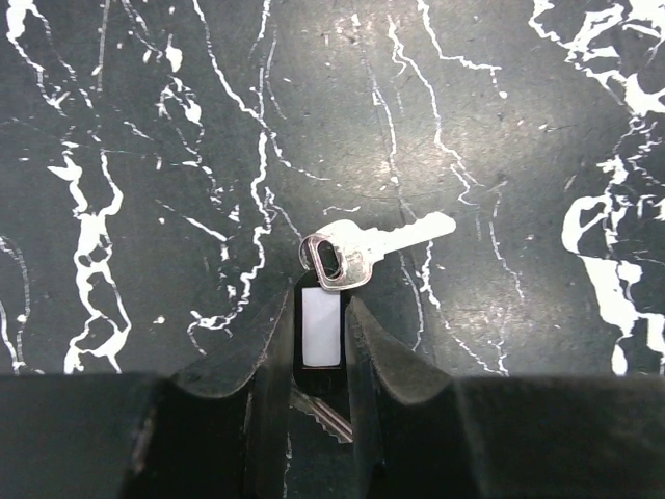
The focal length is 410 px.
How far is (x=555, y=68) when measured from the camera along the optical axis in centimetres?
14.0

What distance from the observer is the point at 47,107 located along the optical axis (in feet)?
0.526

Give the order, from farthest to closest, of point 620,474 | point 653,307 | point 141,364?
point 141,364 → point 653,307 → point 620,474

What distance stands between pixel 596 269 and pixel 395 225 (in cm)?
7.3

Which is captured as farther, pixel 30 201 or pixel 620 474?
pixel 30 201

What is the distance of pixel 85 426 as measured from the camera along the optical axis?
0.102 feet

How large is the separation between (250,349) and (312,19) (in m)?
0.121

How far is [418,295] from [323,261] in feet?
0.121

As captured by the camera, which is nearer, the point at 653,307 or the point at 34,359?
the point at 653,307

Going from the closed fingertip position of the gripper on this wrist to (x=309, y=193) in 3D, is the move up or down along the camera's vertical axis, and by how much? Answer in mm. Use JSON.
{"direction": "up", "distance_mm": 41}

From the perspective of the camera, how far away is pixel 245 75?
5.96 inches

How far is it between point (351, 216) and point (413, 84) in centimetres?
5.2

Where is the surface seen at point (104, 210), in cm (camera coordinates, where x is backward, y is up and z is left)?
(-16.1, 1.7, 8.8)

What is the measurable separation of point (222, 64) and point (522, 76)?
108 mm

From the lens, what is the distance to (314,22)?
14.7 cm

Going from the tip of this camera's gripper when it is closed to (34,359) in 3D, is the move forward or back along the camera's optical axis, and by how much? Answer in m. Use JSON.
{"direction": "forward", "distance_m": 0.019}

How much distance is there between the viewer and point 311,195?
152 mm

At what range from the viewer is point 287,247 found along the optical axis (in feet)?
0.505

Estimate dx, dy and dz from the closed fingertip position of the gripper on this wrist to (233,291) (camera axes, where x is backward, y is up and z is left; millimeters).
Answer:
(-8, 4, 34)

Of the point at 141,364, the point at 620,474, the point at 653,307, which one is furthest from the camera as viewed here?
the point at 141,364

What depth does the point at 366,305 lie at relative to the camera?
6.00 inches

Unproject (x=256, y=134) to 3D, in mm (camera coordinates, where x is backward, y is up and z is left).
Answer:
(-152, 44, 26)

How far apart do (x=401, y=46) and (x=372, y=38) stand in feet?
0.035

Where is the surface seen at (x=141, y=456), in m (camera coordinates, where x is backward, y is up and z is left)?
(-0.030, -0.015, 0.014)

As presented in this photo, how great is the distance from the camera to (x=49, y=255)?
0.540ft

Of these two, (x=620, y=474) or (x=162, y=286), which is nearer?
(x=620, y=474)

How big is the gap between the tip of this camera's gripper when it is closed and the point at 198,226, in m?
0.056
